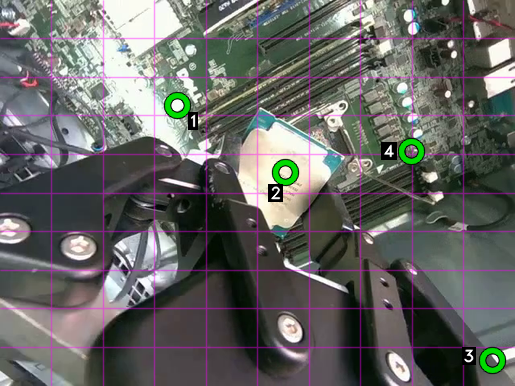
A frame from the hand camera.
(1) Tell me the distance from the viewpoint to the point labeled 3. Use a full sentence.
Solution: The distance from the camera to the point labeled 3 comes out to 3 inches.
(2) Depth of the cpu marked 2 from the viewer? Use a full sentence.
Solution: The estimated depth of the cpu marked 2 from the camera is 6 inches.
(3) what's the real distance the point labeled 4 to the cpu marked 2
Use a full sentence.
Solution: Measured in 3D, the distance from the point labeled 4 to the cpu marked 2 is 7 inches.
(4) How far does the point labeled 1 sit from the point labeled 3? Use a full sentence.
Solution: distance from the point labeled 3 to the point labeled 1 is roughly 9 inches
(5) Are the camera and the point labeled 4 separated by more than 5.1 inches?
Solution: yes
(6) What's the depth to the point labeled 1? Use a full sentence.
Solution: The point labeled 1 sits 10 inches from the camera.
